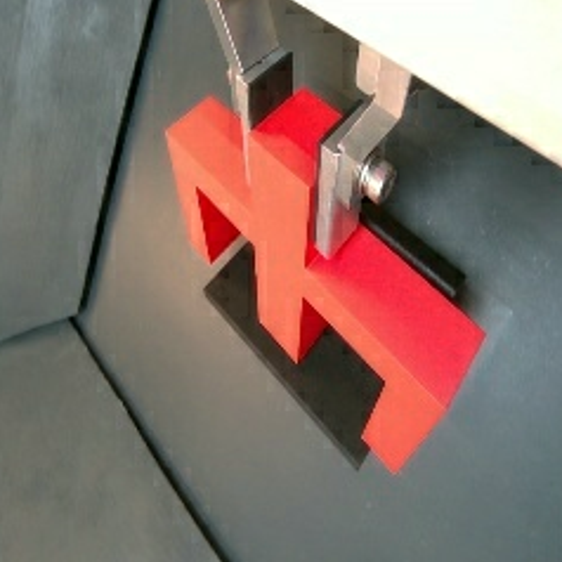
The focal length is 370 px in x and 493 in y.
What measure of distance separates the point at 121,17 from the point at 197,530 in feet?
1.004

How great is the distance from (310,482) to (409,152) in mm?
168

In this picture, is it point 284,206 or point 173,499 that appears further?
point 173,499

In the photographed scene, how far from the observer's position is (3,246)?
32.6 cm

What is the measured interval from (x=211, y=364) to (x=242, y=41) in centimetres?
20.0

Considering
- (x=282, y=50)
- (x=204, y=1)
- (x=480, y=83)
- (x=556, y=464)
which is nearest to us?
(x=480, y=83)

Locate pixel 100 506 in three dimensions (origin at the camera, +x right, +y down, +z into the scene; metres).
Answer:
(-0.150, 0.141, 0.304)

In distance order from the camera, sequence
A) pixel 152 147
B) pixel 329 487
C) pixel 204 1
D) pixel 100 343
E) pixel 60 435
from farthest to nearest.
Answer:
pixel 100 343, pixel 60 435, pixel 152 147, pixel 204 1, pixel 329 487

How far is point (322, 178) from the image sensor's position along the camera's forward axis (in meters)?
0.118

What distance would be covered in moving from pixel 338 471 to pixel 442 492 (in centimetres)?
6.1

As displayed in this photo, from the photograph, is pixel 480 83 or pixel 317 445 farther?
pixel 317 445

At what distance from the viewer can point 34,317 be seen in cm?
35.5

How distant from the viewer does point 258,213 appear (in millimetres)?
153

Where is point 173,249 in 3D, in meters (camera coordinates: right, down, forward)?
(-0.087, -0.019, 0.297)

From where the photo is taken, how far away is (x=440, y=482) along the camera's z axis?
202 mm

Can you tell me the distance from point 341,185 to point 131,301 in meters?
0.266

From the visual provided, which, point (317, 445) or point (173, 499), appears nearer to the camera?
point (317, 445)

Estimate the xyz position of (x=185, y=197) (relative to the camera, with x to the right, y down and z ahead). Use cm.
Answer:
(-5.1, -3.4, 19.6)

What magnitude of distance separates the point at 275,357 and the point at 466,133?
13.3 centimetres

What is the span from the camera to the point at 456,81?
0.068m

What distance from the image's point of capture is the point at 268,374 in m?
0.257

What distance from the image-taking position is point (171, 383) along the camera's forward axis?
31.0 cm

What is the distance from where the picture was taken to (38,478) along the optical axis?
31.5 cm
